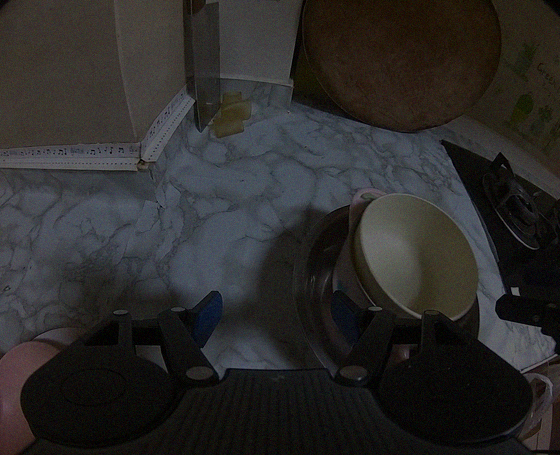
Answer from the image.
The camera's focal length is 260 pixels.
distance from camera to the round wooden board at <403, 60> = 33.3 cm
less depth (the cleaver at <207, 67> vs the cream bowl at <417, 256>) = the cream bowl
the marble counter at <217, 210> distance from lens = 28.9 cm
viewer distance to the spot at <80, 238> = 23.9 cm
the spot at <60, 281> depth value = 20.7 cm
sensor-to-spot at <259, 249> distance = 26.7 cm
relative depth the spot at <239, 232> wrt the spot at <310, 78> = -14.8 cm
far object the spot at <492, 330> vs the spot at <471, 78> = the spot at <471, 78>
